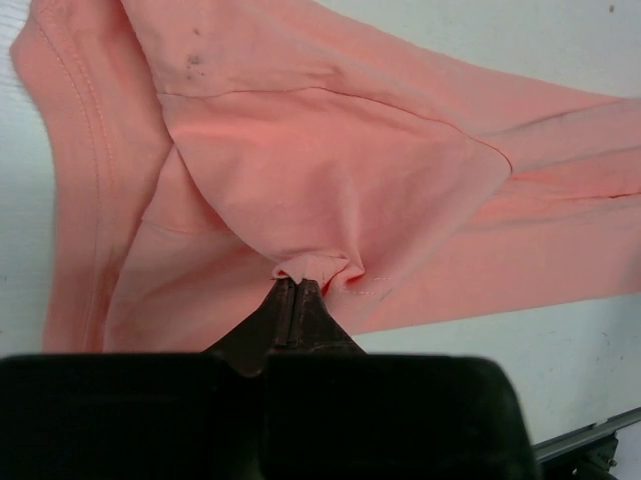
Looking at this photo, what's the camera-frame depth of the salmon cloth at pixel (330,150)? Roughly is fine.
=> 25cm
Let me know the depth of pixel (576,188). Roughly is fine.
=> 38cm
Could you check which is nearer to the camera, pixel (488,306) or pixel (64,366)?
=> Pixel (64,366)
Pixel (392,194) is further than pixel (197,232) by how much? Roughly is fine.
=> 4cm
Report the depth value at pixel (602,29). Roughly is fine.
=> 36cm
